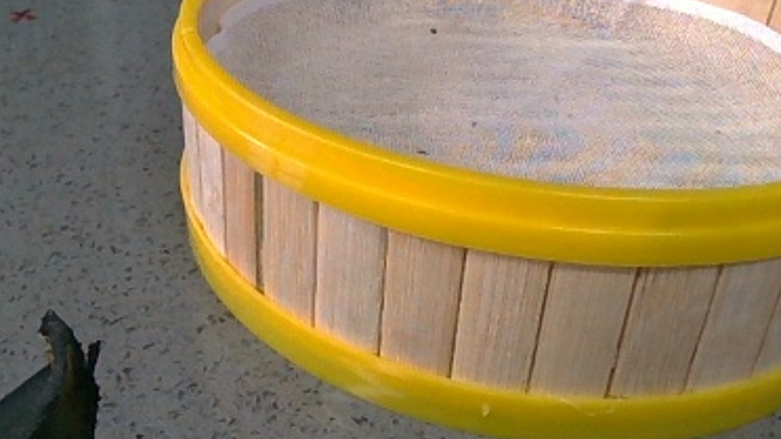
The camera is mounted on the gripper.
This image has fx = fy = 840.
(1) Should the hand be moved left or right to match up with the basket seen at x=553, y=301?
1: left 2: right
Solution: 2: right
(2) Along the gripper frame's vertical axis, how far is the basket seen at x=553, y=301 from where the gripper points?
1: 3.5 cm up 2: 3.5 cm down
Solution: 2: 3.5 cm down
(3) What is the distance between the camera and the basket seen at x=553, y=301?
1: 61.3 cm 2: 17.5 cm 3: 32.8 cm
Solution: 2: 17.5 cm
